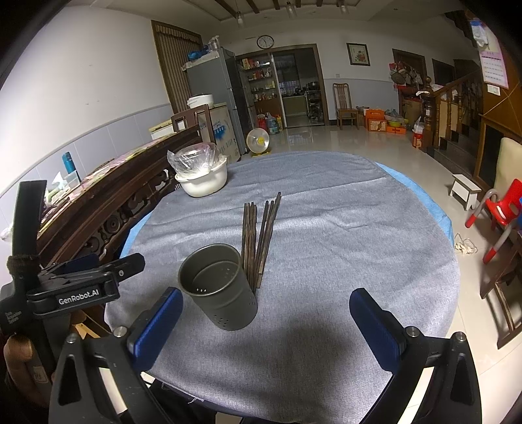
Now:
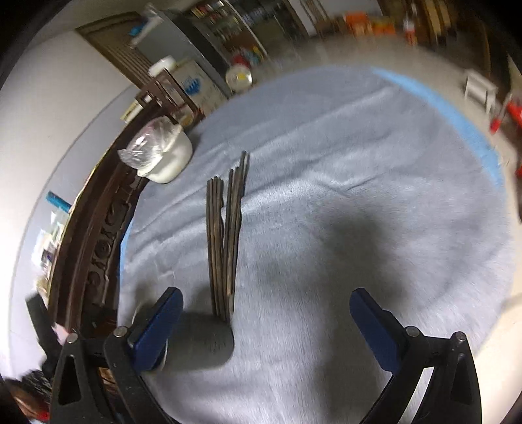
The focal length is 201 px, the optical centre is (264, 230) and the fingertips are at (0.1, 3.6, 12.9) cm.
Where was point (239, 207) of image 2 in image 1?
[272, 225]
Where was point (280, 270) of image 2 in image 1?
[301, 264]
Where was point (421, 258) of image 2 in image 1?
[392, 265]
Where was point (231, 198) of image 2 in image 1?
[267, 217]
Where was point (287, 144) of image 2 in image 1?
[310, 197]
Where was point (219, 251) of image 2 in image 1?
[253, 247]
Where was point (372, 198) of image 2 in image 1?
[363, 234]
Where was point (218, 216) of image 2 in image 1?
[253, 226]
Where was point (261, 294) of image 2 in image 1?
[285, 276]
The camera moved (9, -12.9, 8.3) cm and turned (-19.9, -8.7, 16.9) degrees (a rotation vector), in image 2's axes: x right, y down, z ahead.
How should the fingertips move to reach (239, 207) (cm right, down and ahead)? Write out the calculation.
In image 1: (272, 225)
Lens distortion: small
Corrected for the turn = (272, 225) rotated by (19.9, 8.7, -16.9) degrees = (292, 145)
Shift in y = 145 − 207 = -62 px
Pixels from centre = 145 − 230 = -85 px
Depth = (focal length × move down − pixels from centre × move ahead) ÷ shift = (201 × (-12.9) − (-85) × 8.3) ÷ (-62) = (-2592.9 − (-705.5)) ÷ (-62) = -1887.4 ÷ (-62) = 30.4 cm
Right of the camera = (x − centre x) × depth ÷ focal length = (239 − 264) × 30.4 ÷ 201 = -3.8 cm
Down from the camera = (y − centre y) × depth ÷ focal length = (207 − 230) × 30.4 ÷ 201 = -3.5 cm
Offset = (right, down, depth) − fingertips = (-3.8, -3.5, 30.4) − (0.1, 3.6, 12.9) = (-3.9, -7.1, 17.5) cm
Would closing now pinch that exact spot? no
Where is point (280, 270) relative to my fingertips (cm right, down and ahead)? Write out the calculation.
In image 1: (301, 264)
Lens distortion: small
Corrected for the turn = (301, 264) rotated by (19.9, 8.7, -16.9) degrees = (332, 177)
Shift in y = 177 − 270 = -93 px
Pixels from centre = 177 − 230 = -53 px
Depth = (focal length × move down − pixels from centre × move ahead) ÷ shift = (201 × (-12.9) − (-53) × 8.3) ÷ (-93) = (-2592.9 − (-439.9)) ÷ (-93) = -2153 ÷ (-93) = 23.2 cm
Right of the camera = (x − centre x) × depth ÷ focal length = (280 − 264) × 23.2 ÷ 201 = 1.8 cm
Down from the camera = (y − centre y) × depth ÷ focal length = (270 − 230) × 23.2 ÷ 201 = 4.6 cm
Offset = (right, down, depth) − fingertips = (1.8, 4.6, 23.2) − (0.1, 3.6, 12.9) = (1.7, 1.0, 10.3) cm
Would closing now pinch that exact spot? no
